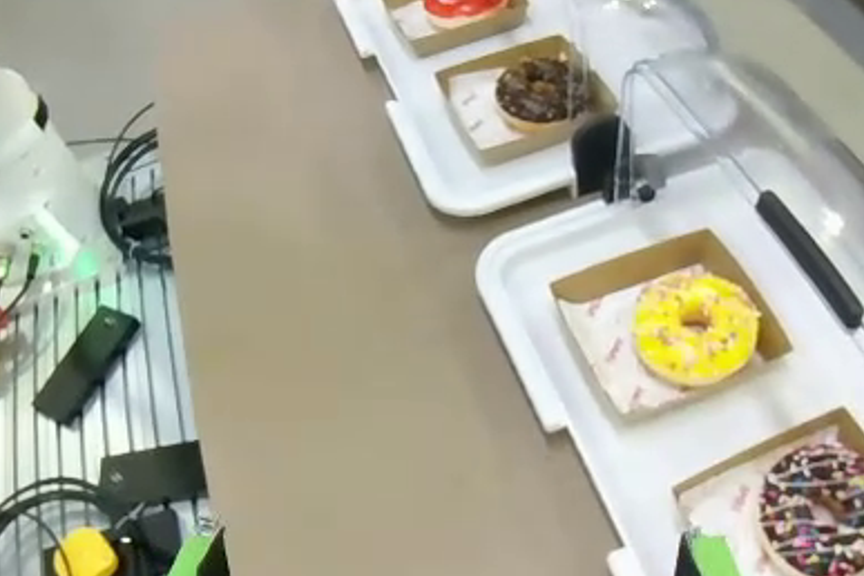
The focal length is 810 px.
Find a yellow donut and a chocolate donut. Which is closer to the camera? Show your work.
Yellow donut: at (699, 324), depth ≈ 59.3 cm
Chocolate donut: at (539, 90), depth ≈ 75.3 cm
Compare the depths: 59.3 < 75.3
Answer: yellow donut
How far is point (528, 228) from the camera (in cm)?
66.0
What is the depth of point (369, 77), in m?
0.855
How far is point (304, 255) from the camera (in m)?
0.721
